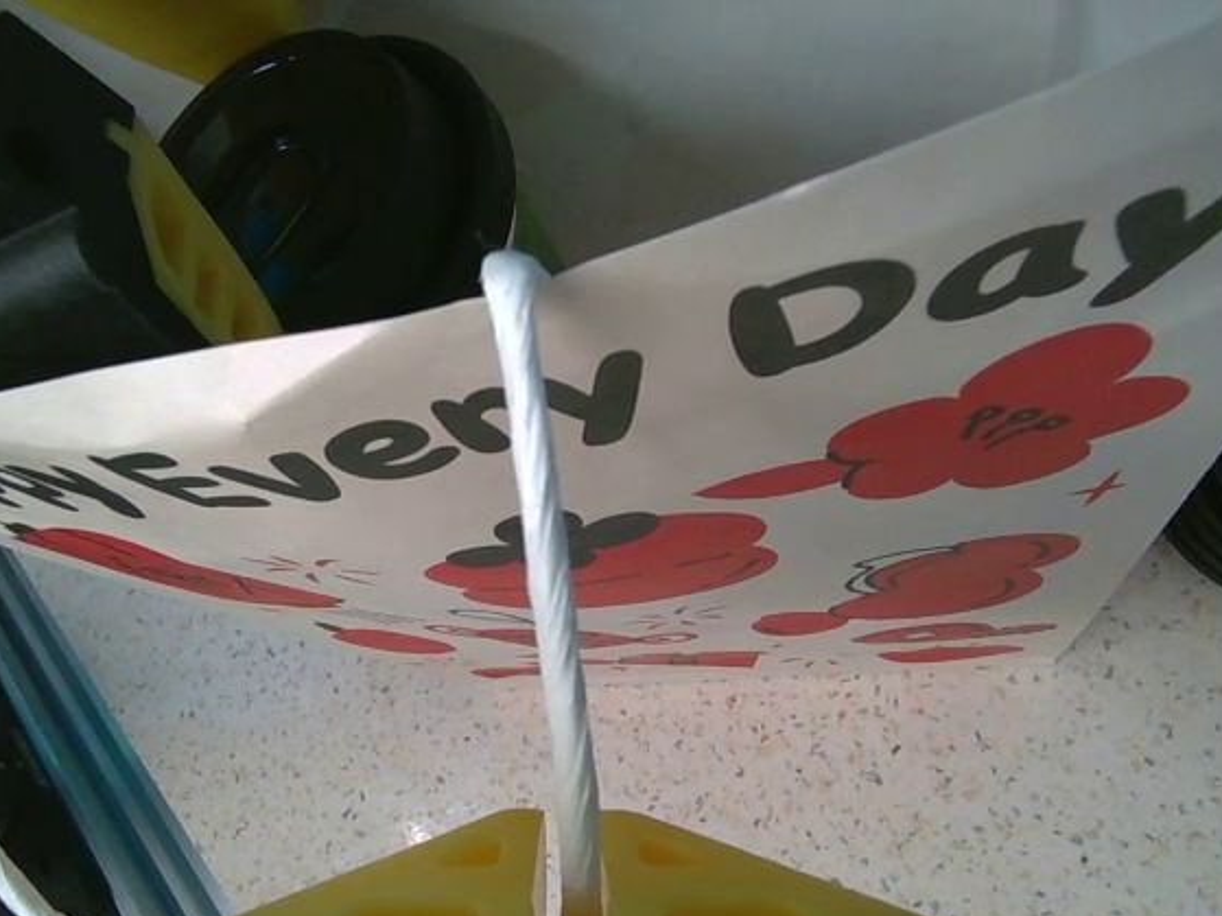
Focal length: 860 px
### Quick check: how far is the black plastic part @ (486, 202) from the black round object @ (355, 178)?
approximately 2.4 cm

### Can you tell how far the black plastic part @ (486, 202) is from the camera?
approximately 15.8 cm

